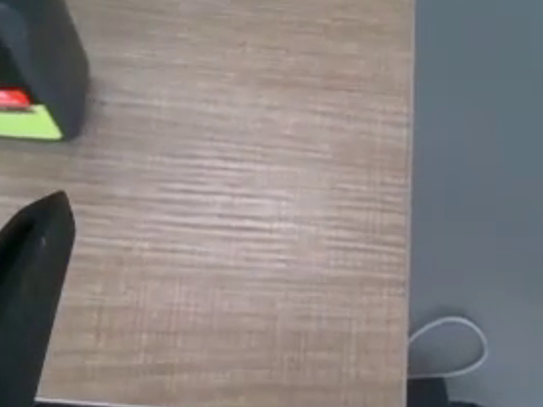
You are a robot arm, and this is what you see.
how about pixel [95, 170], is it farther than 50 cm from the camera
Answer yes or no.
no

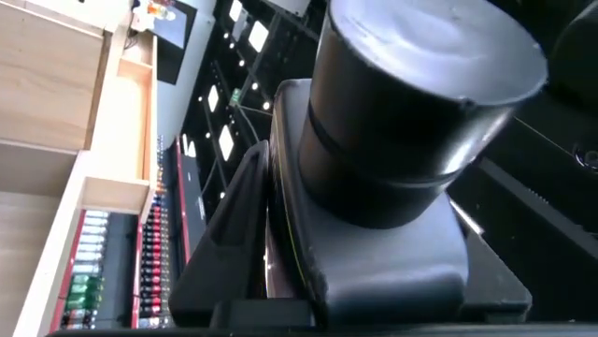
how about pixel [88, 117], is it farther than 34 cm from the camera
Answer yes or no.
yes

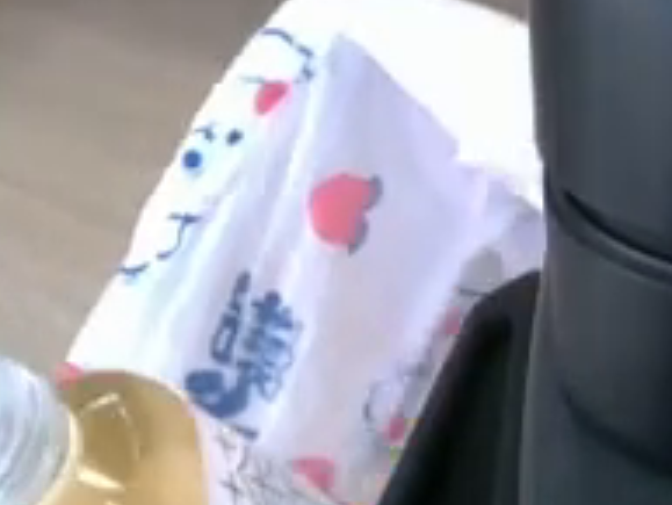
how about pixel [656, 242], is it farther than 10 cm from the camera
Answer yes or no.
no

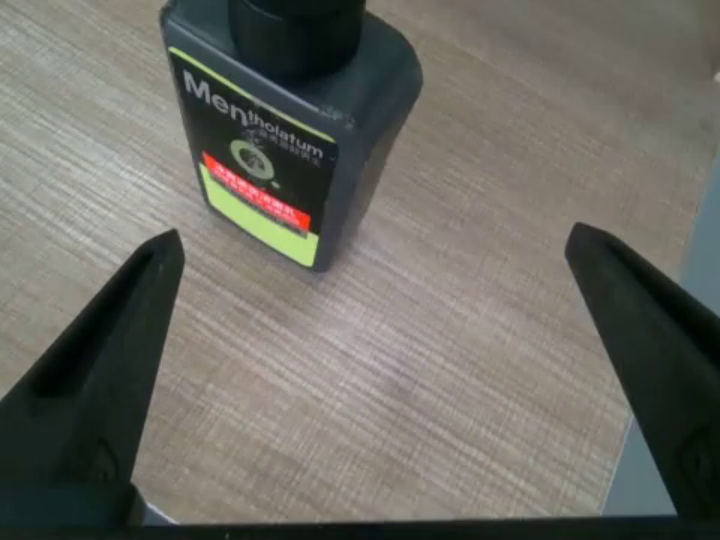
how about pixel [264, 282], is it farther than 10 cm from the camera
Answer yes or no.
yes

